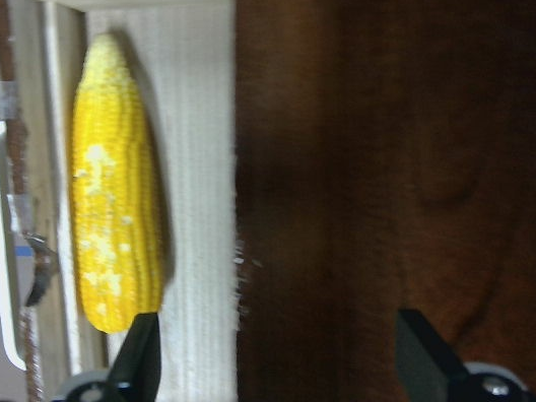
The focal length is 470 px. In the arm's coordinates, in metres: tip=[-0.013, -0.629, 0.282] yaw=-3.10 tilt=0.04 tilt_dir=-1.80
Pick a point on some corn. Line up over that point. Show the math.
Corn: at (117, 226)
Where the gripper would land: (262, 263)
Gap right in the picture ~ -0.083 m
Gap up in the picture ~ 0.011 m
Picture right, in the arm's axes = (cos(yaw), sin(yaw)) = (cos(-3.10), sin(-3.10)) = (-0.999, -0.042)
Picture up, in the arm's axes = (-sin(yaw), cos(yaw)) = (0.042, -0.999)
Move = gap right * picture right + gap up * picture up = -0.083 * (-0.999, -0.042) + 0.011 * (0.042, -0.999) = (0.083, -0.008) m
Target = tip + move = (-0.013, -0.629) + (0.083, -0.008) = (0.070, -0.637) m
Length of the move = sqrt(0.083**2 + (-0.008)**2) = 0.083 m
Lined up already (within 0.02 m)? 0.083 >= 0.02, so no
